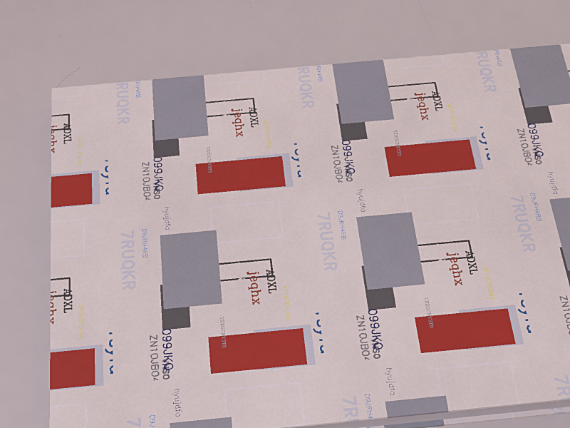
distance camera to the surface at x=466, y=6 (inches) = 15
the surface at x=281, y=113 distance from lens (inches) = 14
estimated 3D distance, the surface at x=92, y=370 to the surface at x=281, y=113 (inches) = 4
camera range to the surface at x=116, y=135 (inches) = 14
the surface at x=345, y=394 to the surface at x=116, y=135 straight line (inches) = 4
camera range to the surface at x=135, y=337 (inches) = 12
